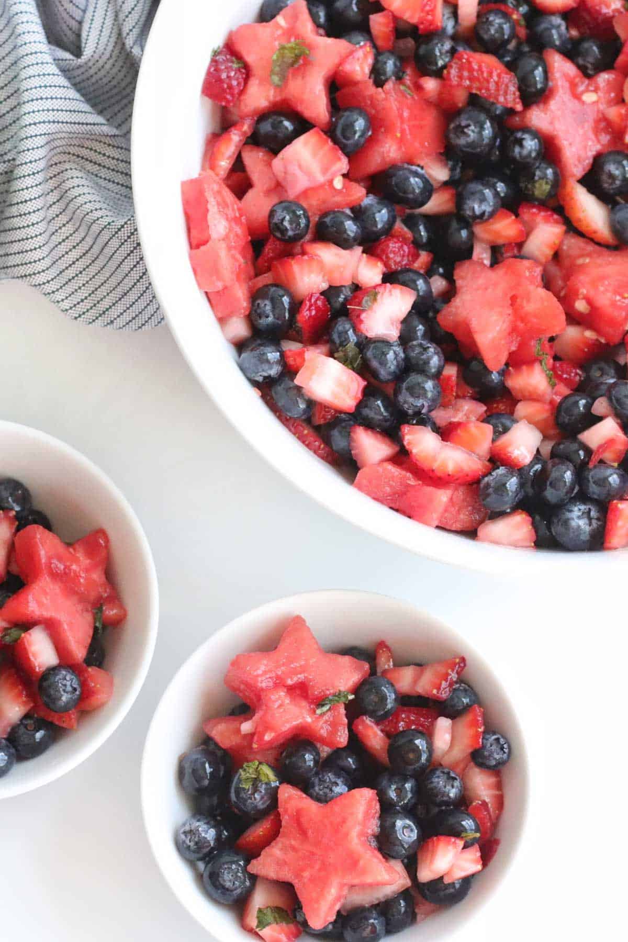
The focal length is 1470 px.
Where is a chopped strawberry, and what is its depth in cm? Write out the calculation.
Position in the image: (427, 678)
Edge pixels: (391, 682), (461, 673)
Size in pixels = √((461 - 391)² + (682 - 673)²) = 71 px
Physical size ≈ 2.2 cm
Distance from the camera = focal length · physical size / size in pixels = 1470 · 2.2 / 71 = 45.5 cm
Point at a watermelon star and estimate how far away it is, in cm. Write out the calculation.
Position in the image: (326, 851)
Edge pixels: (298, 896), (369, 788)
Size in pixels = √((369 - 298)² + (896 - 788)²) = 129 px
Physical size ≈ 3.7 cm
Distance from the camera = focal length · physical size / size in pixels = 1470 · 3.7 / 129 = 42.2 cm
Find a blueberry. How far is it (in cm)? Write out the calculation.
Position in the image: (254, 791)
Edge pixels: (249, 818), (260, 762)
Size in pixels = √((260 - 249)² + (818 - 762)²) = 57 px
Physical size ≈ 1.7 cm
Distance from the camera = focal length · physical size / size in pixels = 1470 · 1.7 / 57 = 43.8 cm
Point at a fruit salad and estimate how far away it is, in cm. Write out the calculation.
Position in the image: (341, 791)
Edge pixels: (175, 838), (508, 745)
Size in pixels = √((508 - 175)² + (838 - 745)²) = 346 px
Physical size ≈ 10.3 cm
Distance from the camera = focal length · physical size / size in pixels = 1470 · 10.3 / 346 = 43.8 cm
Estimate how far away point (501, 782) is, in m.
0.45
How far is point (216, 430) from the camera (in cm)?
49.0
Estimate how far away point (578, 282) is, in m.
0.44
